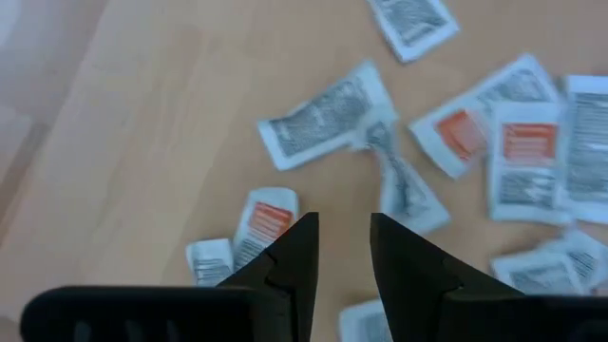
Question: For a vector drawn from the orange-printed packet at pixel (526, 170) to the white packet at pixel (302, 136) in image coordinates, does its horizontal component point left or right?
1) right 2) left
Answer: 2) left

Question: If the gripper's shell got scuffed by the orange-printed packet at pixel (526, 170), which side, left or right in the camera's view, would the scuff most likely be on?
1) right 2) left
Answer: 1) right

